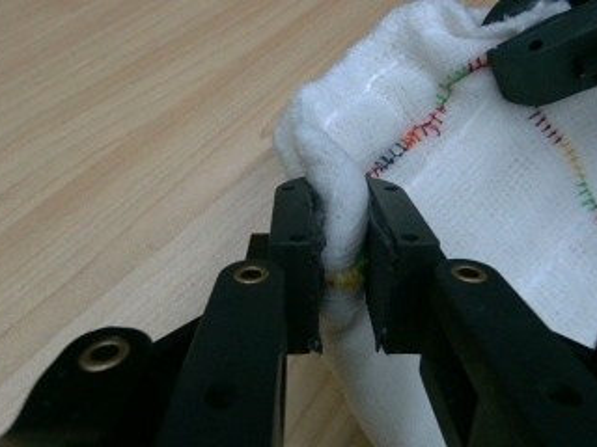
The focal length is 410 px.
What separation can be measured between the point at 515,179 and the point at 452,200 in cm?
2.0

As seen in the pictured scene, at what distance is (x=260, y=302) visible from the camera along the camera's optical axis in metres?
0.067

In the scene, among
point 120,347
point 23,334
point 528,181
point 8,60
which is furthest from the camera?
point 8,60

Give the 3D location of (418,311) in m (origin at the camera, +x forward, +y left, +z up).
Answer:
(0.079, -0.024, -0.017)

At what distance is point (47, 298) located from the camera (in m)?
0.137

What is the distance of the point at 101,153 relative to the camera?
0.541 ft

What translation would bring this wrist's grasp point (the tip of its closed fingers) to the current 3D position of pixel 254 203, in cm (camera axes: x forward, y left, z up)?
(4.8, 2.4, 0.3)

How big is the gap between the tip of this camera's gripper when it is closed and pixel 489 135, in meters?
0.049

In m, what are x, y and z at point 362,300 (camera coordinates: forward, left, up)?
(0.097, -0.016, -0.019)

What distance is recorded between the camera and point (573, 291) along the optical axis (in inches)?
4.14

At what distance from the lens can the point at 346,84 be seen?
107 millimetres

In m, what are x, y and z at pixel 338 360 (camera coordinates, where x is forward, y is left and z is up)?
(0.097, -0.010, -0.033)

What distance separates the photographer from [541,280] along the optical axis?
105mm

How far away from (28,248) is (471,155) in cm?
14.9

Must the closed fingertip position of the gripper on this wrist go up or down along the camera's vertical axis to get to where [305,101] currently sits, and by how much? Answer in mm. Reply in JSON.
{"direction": "up", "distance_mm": 27}

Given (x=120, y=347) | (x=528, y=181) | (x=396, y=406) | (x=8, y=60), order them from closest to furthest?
(x=120, y=347), (x=396, y=406), (x=528, y=181), (x=8, y=60)

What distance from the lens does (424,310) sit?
3.09 inches

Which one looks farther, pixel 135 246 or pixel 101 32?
pixel 101 32

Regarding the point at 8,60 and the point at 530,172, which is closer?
the point at 530,172

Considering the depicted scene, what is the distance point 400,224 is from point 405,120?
4.0cm

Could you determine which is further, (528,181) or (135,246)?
(135,246)

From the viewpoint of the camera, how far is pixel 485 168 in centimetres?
10.8

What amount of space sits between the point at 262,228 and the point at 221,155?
38 millimetres

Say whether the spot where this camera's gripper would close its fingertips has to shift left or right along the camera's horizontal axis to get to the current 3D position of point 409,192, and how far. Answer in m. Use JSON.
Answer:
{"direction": "right", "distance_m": 0.022}

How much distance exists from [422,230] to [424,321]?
0.059 ft

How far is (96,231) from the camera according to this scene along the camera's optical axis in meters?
0.149
